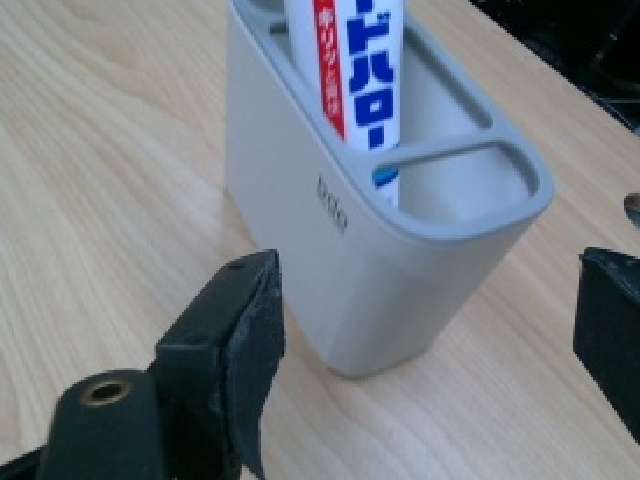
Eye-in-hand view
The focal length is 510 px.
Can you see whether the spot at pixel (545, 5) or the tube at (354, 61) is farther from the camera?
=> spot at pixel (545, 5)
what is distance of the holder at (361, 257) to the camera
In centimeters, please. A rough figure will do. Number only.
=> 17
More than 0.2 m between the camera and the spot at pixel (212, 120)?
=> Yes.
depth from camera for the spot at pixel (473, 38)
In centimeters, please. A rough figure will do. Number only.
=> 46
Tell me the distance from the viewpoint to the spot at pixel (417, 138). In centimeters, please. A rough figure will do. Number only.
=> 23
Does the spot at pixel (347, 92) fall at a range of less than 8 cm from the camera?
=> No.
